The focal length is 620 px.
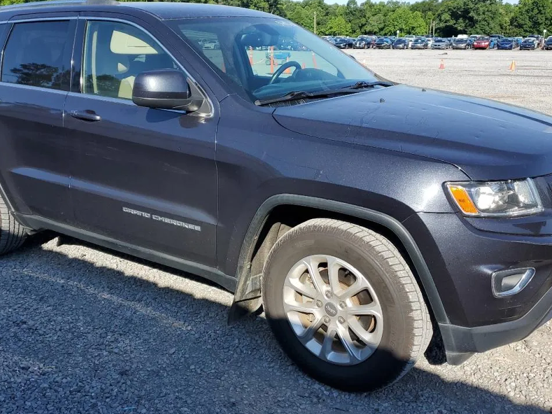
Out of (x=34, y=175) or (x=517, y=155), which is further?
(x=34, y=175)

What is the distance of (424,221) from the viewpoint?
8.94 ft

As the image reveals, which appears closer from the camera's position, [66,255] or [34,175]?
[34,175]

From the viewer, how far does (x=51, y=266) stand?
4.85 meters

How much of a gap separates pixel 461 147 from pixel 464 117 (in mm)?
493

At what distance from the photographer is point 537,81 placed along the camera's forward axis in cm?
2258

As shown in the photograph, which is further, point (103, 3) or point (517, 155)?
point (103, 3)

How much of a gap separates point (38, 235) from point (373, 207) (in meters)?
3.81

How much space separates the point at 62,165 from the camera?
4.10 m

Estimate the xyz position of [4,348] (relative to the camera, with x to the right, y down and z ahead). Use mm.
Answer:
(-1610, 840, 3597)

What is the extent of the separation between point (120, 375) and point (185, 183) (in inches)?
43.9

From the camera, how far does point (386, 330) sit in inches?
116

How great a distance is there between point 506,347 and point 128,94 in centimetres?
271

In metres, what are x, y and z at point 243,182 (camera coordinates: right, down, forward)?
(-0.17, -0.13, 3.24)

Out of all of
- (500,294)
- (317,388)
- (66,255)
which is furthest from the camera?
(66,255)

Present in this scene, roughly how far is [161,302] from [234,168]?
4.56 feet

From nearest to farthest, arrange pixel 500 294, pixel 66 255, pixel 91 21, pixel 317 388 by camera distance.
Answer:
pixel 500 294 < pixel 317 388 < pixel 91 21 < pixel 66 255

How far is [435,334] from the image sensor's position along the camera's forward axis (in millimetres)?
3667

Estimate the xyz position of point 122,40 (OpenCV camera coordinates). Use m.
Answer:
(-0.97, -1.05, 3.87)

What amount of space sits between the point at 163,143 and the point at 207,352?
124 centimetres

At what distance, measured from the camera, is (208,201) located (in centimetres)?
342

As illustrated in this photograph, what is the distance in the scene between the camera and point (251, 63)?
3778mm

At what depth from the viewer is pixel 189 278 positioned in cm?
459
